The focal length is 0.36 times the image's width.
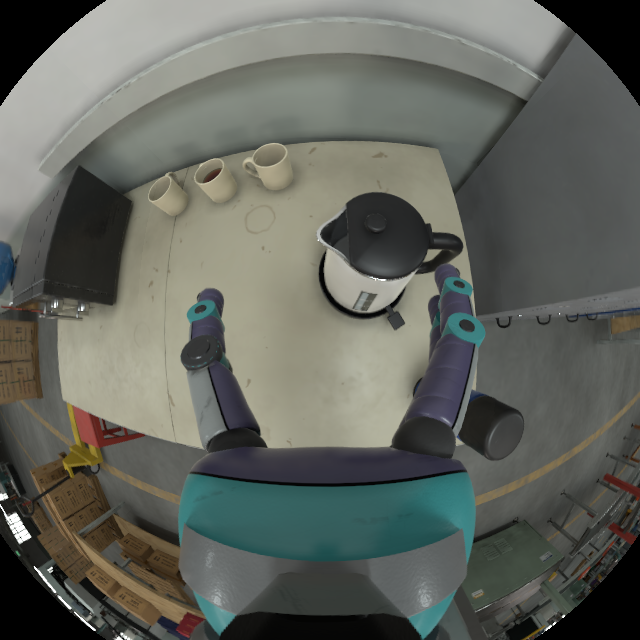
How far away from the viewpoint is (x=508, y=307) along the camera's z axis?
0.47m

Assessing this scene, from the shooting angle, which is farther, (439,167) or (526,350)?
(526,350)

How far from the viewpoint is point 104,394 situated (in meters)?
0.49

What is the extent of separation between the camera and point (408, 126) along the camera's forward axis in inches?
17.19

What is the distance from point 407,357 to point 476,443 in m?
0.26

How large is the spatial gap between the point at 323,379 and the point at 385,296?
8.81 inches

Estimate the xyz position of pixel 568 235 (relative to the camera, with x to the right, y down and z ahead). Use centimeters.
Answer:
(48.2, -16.4, 23.9)

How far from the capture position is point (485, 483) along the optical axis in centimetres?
111.9

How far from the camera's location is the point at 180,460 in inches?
49.81

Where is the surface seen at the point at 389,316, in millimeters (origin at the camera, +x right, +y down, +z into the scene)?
(130, -7, 422)

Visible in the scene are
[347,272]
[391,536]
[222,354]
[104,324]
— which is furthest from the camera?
[104,324]

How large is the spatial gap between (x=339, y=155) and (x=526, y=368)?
175.0 cm

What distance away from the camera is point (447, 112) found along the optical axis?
0.35 metres

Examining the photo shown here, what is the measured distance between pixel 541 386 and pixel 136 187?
2625 millimetres

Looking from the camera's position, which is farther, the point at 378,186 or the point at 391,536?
the point at 378,186

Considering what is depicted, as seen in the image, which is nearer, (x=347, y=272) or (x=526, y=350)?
(x=347, y=272)

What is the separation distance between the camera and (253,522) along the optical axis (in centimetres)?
2.6

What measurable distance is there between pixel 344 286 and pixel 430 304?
223 mm

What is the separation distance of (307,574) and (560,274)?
569 mm

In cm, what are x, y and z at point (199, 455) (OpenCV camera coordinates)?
(-83.2, 93.5, 126.0)

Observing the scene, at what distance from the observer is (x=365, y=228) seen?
25.0 cm

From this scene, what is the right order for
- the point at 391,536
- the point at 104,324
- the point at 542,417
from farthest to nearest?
the point at 542,417
the point at 104,324
the point at 391,536

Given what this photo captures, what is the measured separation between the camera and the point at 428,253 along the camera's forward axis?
46.6 centimetres
